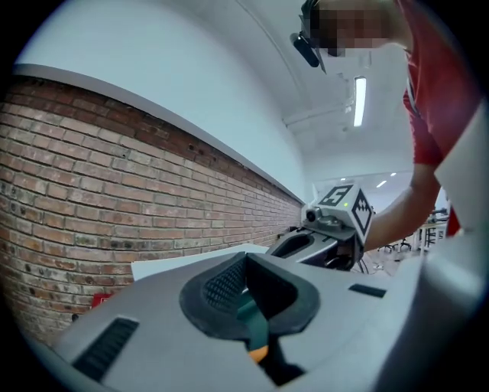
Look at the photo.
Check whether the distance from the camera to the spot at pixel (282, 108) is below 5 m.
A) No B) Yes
B
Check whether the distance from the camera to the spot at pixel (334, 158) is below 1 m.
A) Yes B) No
B
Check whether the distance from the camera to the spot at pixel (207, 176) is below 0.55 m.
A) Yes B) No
B
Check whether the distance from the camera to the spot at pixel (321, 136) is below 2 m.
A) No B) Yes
A
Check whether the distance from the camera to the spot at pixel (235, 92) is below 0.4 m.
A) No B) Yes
A
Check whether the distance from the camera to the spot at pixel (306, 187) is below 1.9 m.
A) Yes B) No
B
